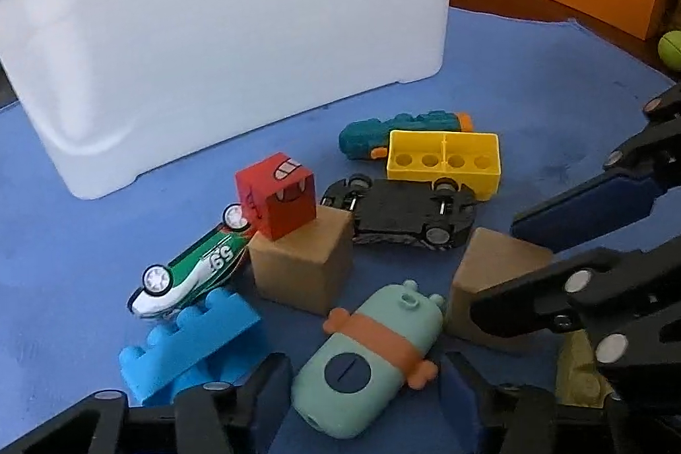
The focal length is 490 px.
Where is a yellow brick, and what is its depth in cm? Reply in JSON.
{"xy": [445, 161], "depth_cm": 20.8}
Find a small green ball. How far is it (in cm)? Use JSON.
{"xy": [677, 49], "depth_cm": 31.4}
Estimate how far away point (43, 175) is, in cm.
24.7
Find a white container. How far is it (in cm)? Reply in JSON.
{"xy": [233, 2], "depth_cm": 19.8}
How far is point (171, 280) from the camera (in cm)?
16.2
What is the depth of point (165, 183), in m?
0.235
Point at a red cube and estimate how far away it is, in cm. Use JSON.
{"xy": [276, 197], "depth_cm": 16.0}
